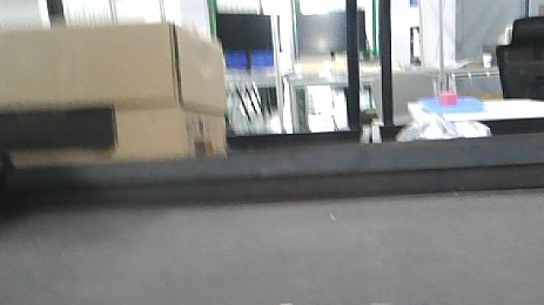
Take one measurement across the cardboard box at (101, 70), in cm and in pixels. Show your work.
True span ~ 11.9 cm
Endpoints: (101, 26), (101, 104)
Apparent span = 104 - 26 = 78 px
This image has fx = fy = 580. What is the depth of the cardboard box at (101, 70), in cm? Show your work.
Distance = focal length * true span / apparent span = 580 * 11.9 / 78 = 88.5 cm
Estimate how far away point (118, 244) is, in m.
0.755
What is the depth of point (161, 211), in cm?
89.2
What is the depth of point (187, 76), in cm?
94.1
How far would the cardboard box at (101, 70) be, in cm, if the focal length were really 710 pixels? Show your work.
Distance = focal length * true span / apparent span = 710 * 11.9 / 78 = 108.3 cm
